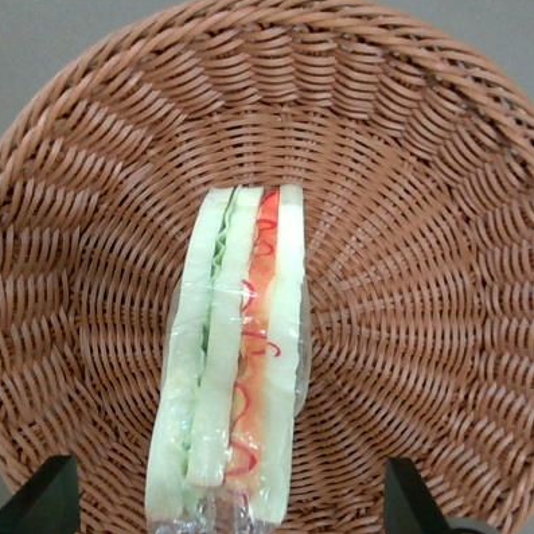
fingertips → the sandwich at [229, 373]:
1.4 in.
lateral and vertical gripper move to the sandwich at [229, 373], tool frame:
Left: 0.2 in, up: 0.8 in.
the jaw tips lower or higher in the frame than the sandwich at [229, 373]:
Lower.
